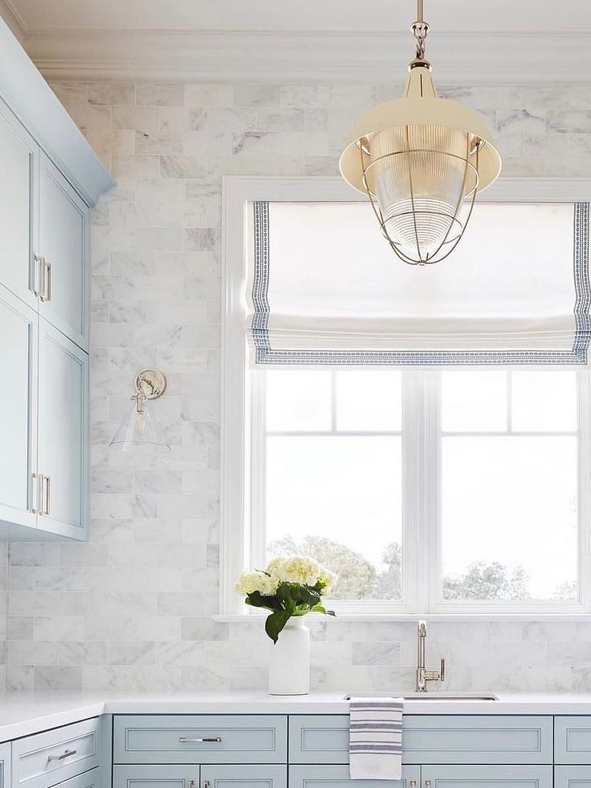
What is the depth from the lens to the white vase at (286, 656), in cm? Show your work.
Opposite edges: (293, 617), (291, 696)
True size across the line of sight ≈ 27.6 cm
Size in pixels = sqrt((293 - 291)^2 + (696 - 617)^2) = 79 px
Focal length ≈ 990 px
Distance from the camera = focal length * true size / size in pixels = 990 * 27.6 / 79 = 345.9 cm
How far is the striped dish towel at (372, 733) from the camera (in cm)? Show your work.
Opposite edges: (376, 697), (375, 780)
True size across the line of sight ≈ 26.4 cm
Size in pixels = sqrt((376 - 375)^2 + (780 - 697)^2) = 83 px
Distance from the camera = focal length * true size / size in pixels = 990 * 26.4 / 83 = 314.9 cm
